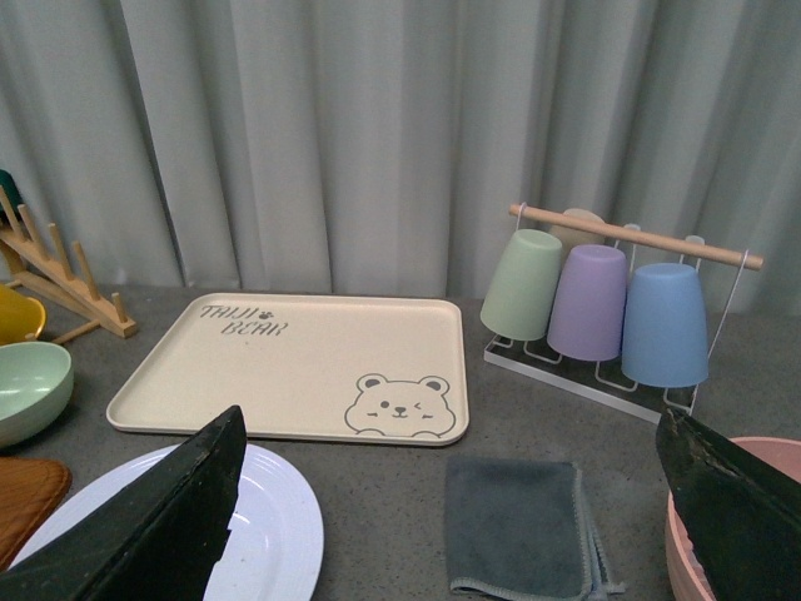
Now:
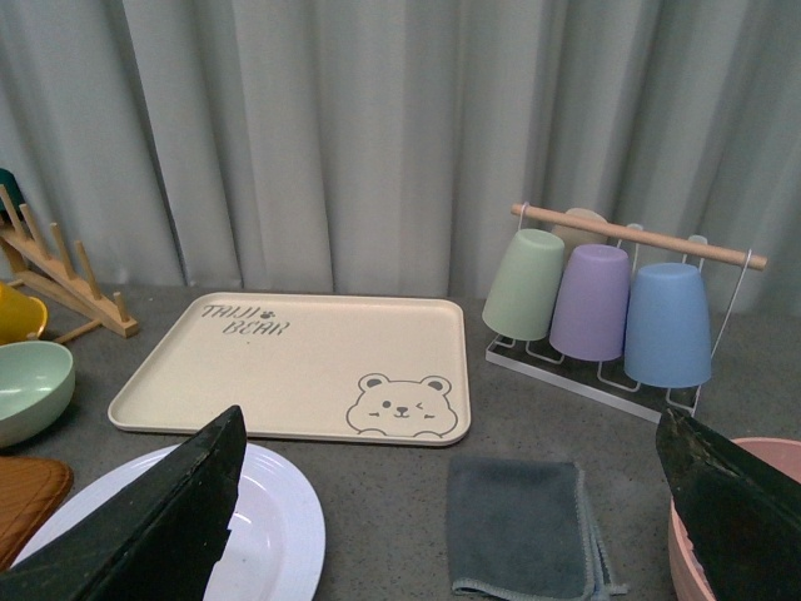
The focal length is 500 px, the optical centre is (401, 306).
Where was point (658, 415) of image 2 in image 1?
[657, 415]
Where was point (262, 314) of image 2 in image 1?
[260, 315]
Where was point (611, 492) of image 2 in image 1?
[608, 492]
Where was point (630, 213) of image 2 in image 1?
[627, 213]
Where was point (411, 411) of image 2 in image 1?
[409, 411]
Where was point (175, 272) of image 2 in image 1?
[174, 272]
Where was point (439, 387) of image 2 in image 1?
[438, 387]
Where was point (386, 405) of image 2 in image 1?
[384, 405]
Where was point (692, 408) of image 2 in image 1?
[689, 408]
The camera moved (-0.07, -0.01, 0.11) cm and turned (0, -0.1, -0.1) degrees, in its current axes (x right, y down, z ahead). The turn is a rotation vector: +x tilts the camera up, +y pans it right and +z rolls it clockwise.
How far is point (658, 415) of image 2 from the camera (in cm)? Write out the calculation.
Same point in image 1: (657, 415)
Lens distortion: small
Corrected for the turn = (657, 415) rotated by (0, 0.1, 0.1) degrees = (658, 416)
Disparity in y = 416 - 415 = 1 px, too small to triangulate
Depth ≈ 52.5 cm
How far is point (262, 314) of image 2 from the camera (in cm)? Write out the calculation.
Same point in image 1: (260, 315)
Lens distortion: small
Corrected for the turn = (260, 315) rotated by (0, 0.1, 0.1) degrees = (261, 315)
Disparity in x = 261 - 262 = -1 px, too small to triangulate
Depth ≈ 72.0 cm
